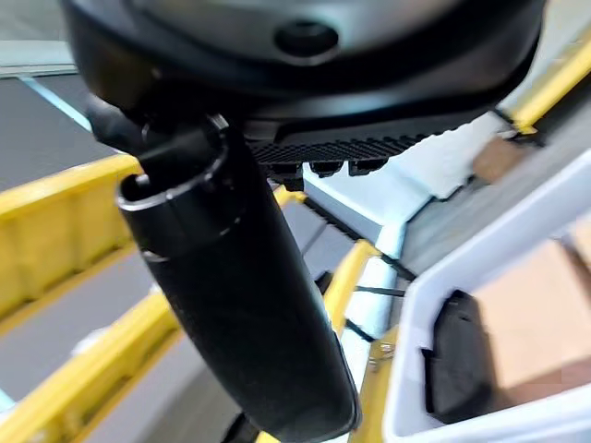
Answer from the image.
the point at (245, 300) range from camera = 66 mm
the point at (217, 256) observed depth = 61 mm
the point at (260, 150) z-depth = 74 mm
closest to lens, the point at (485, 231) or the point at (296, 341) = the point at (296, 341)
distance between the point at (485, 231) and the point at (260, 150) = 639 mm
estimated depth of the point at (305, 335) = 74 mm
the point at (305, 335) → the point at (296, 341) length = 3 mm
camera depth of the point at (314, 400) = 84 mm
